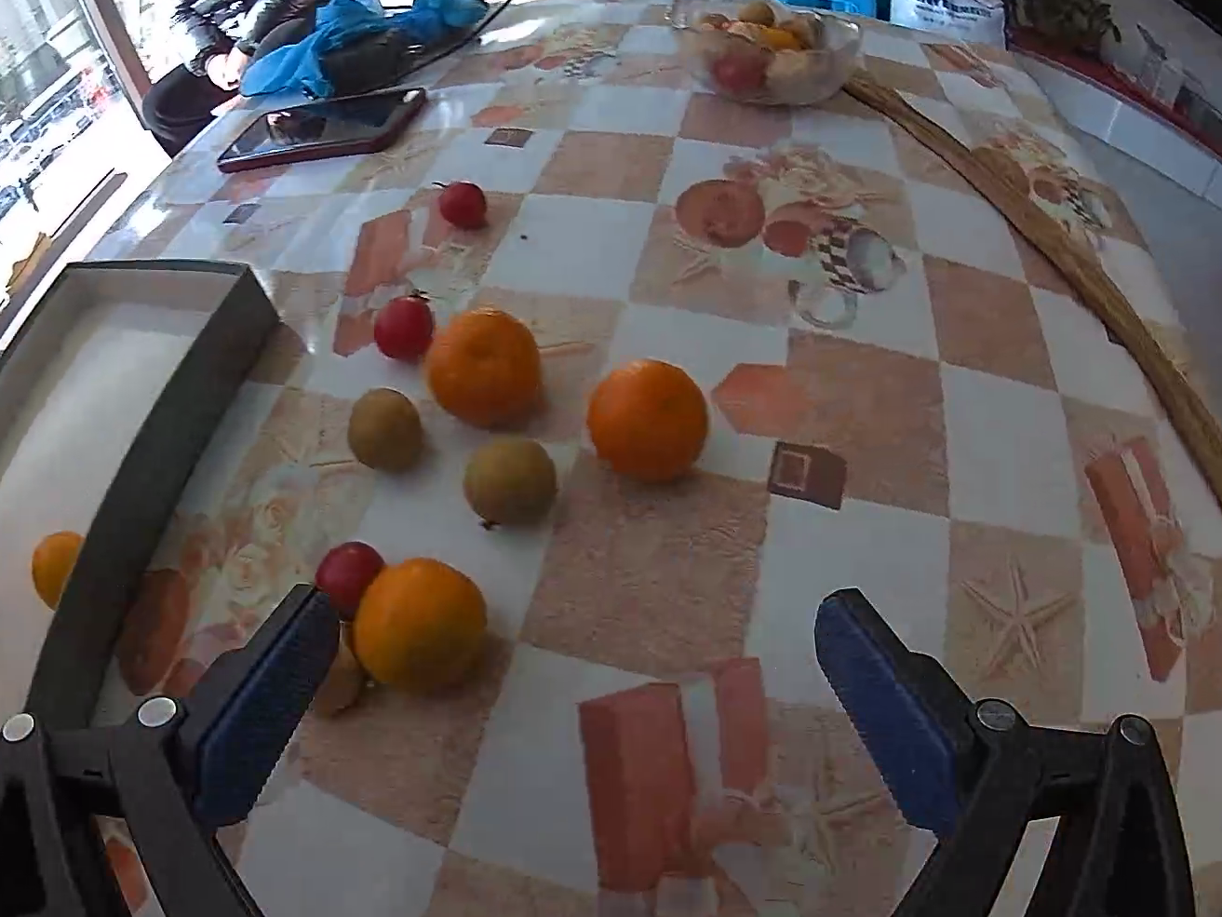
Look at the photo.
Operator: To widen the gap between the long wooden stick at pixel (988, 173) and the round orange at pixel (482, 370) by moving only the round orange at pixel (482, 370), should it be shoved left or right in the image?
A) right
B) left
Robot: B
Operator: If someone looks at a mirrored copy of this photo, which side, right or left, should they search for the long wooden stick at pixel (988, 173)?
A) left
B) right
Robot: A
